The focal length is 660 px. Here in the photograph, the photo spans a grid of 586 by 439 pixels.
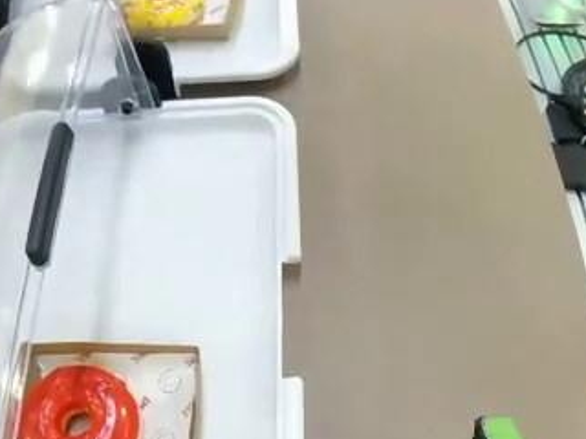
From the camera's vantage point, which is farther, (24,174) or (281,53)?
(281,53)

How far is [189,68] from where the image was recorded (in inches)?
25.69

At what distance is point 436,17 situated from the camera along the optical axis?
2.378ft

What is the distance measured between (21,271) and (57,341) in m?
0.195

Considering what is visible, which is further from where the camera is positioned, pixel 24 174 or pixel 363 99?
pixel 363 99

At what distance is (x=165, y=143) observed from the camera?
0.614 metres

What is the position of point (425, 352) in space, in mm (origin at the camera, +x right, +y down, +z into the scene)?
(105, 102, 505)

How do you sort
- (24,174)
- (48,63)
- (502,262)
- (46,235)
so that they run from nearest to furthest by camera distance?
(46,235)
(24,174)
(48,63)
(502,262)

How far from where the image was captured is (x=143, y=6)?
2.274 feet

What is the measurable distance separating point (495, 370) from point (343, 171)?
0.224m

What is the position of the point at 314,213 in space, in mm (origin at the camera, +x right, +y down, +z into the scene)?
(19, -6, 578)

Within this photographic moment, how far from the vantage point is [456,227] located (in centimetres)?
56.8

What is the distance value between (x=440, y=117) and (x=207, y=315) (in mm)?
301

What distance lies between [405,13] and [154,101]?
0.308 m

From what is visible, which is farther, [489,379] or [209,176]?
[209,176]

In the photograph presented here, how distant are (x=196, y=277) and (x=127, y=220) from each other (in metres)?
0.087

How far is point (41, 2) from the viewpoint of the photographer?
531 mm

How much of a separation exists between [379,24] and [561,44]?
36.0 centimetres

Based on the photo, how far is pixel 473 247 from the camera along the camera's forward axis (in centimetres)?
55.7

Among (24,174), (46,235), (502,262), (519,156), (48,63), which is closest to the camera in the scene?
(46,235)

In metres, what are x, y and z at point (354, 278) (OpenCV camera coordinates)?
(0.051, 0.048, 0.542)

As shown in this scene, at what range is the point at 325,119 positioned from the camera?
0.639 metres

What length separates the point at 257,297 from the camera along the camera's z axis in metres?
0.526
